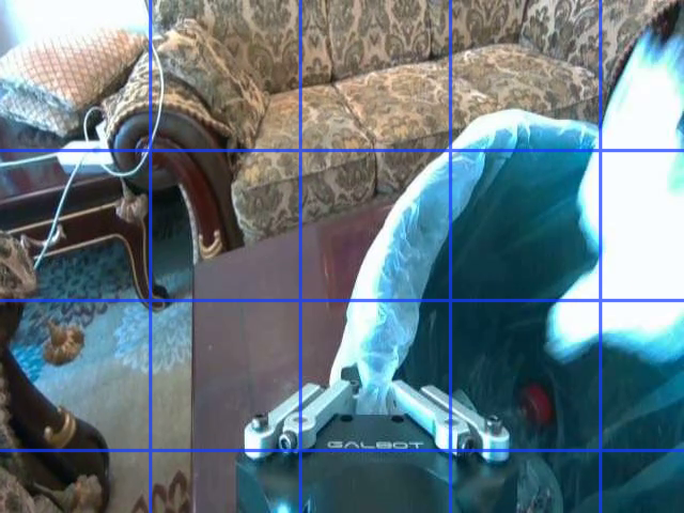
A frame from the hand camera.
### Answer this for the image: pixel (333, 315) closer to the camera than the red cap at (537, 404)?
no

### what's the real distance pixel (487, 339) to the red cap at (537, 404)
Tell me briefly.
Roughly 6.0cm.

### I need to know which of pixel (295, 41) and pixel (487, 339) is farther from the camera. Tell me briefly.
I think pixel (295, 41).

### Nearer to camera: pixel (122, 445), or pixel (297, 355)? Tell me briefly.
Pixel (297, 355) is closest.

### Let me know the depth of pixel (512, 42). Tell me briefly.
Pixel (512, 42) sits about 186.6cm away.

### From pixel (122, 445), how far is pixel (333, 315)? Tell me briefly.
My estimate is 91.1cm.

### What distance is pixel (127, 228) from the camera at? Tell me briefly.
Maybe 124.7cm.

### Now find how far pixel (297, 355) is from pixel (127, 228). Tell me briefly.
Somewhere around 94.7cm.

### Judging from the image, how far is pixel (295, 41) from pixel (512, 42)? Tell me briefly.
Best guess: 116.9cm.

